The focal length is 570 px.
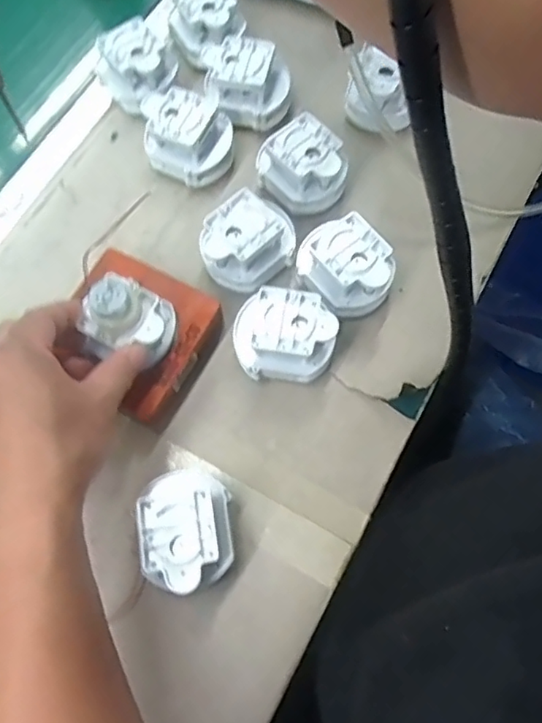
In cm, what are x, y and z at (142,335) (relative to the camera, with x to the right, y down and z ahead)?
(-8.4, -1.7, 37.0)

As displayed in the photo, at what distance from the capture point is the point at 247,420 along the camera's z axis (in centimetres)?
40.6

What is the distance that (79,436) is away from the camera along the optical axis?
291 millimetres

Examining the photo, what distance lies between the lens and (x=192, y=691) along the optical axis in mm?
346

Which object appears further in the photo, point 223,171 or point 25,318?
point 223,171

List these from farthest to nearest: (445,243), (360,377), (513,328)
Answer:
(513,328) → (360,377) → (445,243)

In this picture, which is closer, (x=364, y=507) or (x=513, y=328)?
(x=364, y=507)

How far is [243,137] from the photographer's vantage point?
0.479 metres

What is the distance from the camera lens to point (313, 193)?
44.0 centimetres

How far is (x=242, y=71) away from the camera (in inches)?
17.68

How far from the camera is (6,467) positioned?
0.286m

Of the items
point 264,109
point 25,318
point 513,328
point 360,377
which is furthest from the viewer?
point 513,328

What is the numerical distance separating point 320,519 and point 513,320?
0.664m

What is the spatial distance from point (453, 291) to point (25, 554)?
0.847 ft

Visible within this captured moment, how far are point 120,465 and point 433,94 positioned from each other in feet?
0.993

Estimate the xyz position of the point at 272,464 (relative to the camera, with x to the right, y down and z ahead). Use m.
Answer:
(0.001, 0.071, 0.395)

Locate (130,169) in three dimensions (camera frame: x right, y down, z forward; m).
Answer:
(-0.119, -0.162, 0.479)

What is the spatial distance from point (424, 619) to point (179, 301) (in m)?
0.254

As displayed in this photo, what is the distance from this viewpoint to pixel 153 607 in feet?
1.193

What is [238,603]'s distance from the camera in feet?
1.201

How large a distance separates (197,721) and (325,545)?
0.420 ft

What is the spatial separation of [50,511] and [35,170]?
0.333 meters
